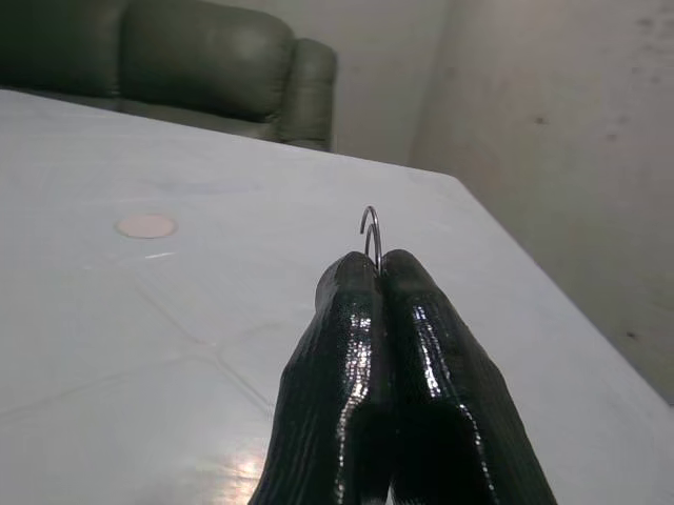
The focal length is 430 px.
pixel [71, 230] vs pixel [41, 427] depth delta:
5.9 inches
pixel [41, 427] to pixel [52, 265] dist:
5.5 inches
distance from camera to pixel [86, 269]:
11.4 inches
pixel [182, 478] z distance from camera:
6.9 inches
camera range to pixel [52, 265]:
11.3 inches
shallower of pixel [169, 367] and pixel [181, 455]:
pixel [181, 455]
